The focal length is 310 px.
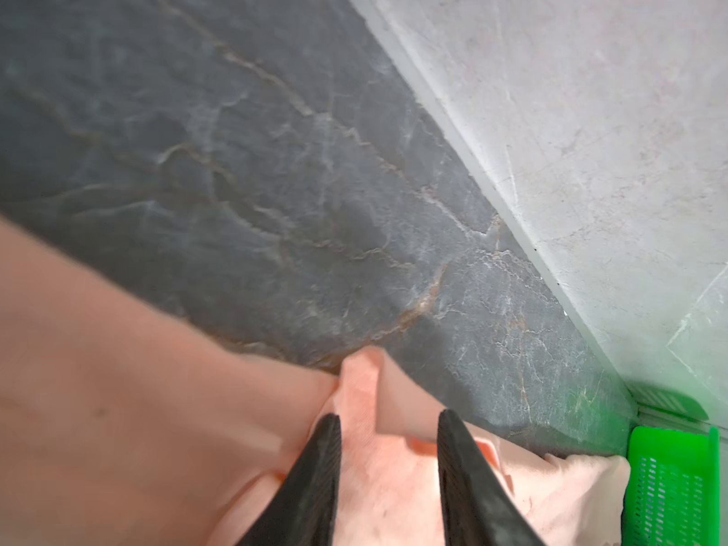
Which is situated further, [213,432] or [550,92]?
[550,92]

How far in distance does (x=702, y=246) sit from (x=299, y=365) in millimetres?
248

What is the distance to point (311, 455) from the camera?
77 millimetres

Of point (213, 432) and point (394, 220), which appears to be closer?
point (213, 432)

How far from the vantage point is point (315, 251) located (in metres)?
0.104

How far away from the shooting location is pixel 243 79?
8.8 cm

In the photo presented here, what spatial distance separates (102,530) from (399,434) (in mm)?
88

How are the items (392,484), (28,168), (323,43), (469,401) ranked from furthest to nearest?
1. (469,401)
2. (392,484)
3. (323,43)
4. (28,168)

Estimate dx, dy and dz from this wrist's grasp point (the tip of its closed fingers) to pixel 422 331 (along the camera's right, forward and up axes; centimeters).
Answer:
(2.0, 4.4, 2.2)

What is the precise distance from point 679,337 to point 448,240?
0.324 m

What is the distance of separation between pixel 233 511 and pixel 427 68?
182 mm

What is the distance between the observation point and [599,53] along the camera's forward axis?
11.1 centimetres

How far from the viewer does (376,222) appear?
0.120 m

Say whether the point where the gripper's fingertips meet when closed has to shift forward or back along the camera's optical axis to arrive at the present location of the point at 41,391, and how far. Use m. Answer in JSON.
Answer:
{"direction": "back", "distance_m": 0.031}

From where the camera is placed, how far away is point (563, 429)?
0.882 feet

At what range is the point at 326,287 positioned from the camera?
108 mm

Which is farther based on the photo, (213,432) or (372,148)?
(372,148)

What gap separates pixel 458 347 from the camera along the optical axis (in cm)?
15.8

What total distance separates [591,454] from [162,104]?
458 millimetres

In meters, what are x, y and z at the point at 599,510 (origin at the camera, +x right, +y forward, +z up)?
(0.270, 0.337, -0.254)

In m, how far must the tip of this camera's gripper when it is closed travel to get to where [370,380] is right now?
0.025

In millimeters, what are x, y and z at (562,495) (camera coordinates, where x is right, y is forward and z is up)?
(168, 250, -175)

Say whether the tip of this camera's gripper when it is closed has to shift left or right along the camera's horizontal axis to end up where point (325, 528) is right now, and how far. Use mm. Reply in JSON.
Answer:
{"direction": "left", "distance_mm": 17}

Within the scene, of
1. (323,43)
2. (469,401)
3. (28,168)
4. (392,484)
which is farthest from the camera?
(469,401)

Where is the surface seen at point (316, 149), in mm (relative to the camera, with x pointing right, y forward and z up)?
(-15, 102, 39)

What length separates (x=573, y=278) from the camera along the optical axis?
0.885 feet

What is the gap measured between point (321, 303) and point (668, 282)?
0.275 m
